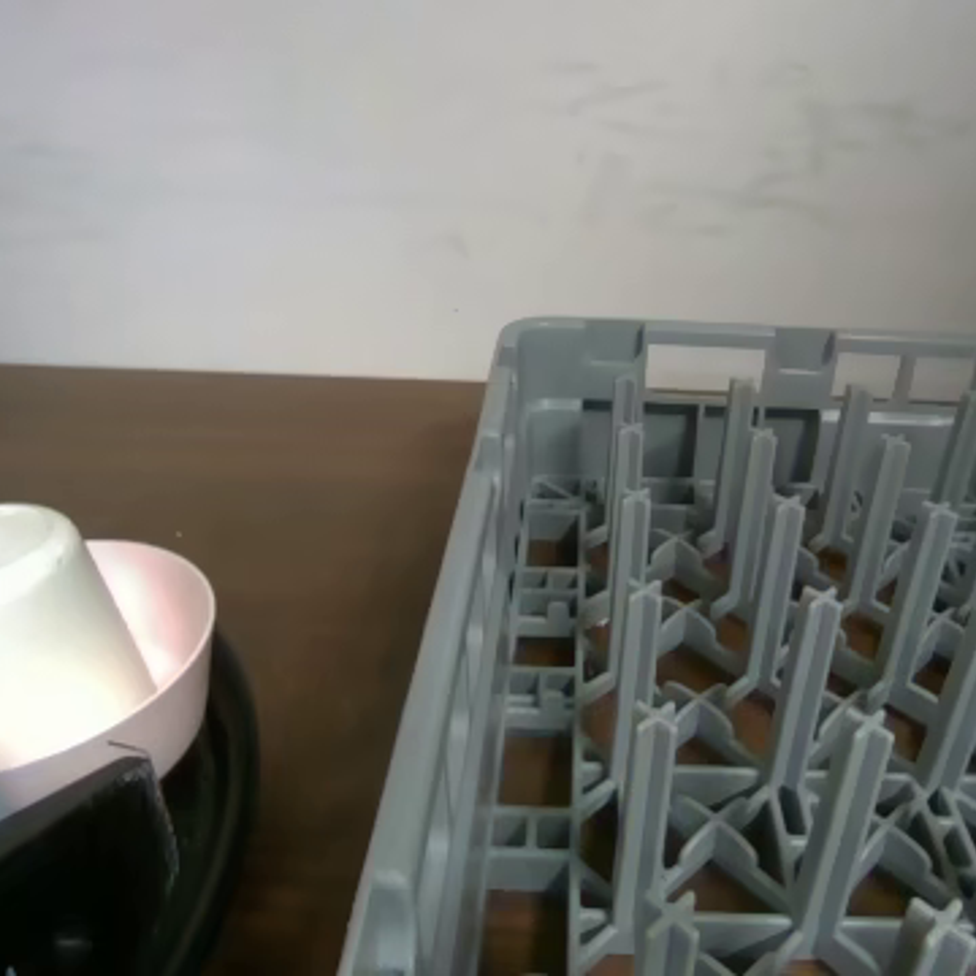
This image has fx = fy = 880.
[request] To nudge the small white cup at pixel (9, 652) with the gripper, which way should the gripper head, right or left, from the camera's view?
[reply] left
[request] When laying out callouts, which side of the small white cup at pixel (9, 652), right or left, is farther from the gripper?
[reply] left
